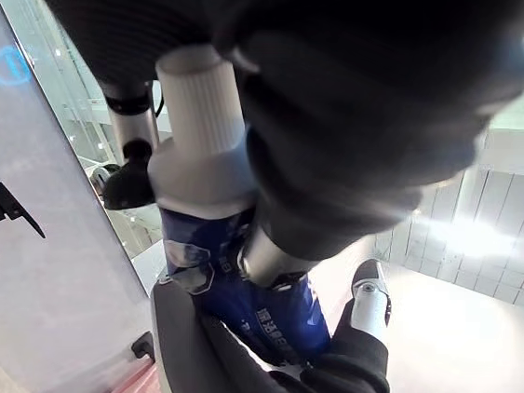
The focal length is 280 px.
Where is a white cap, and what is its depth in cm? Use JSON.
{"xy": [198, 82], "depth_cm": 7.1}
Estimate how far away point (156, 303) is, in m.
0.109
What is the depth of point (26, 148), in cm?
47.1
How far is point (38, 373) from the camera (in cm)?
57.7
